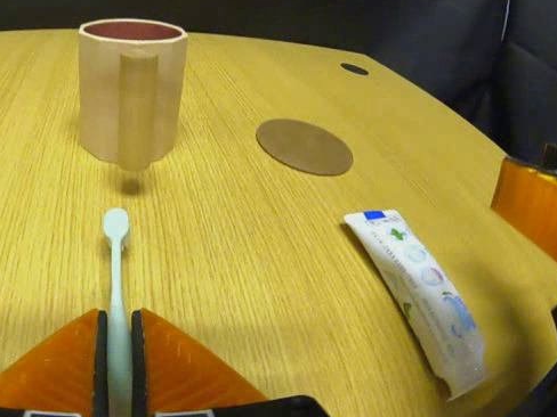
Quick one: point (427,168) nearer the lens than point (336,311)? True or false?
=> false
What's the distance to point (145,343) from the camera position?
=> 119 mm
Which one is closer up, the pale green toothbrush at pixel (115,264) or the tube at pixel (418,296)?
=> the pale green toothbrush
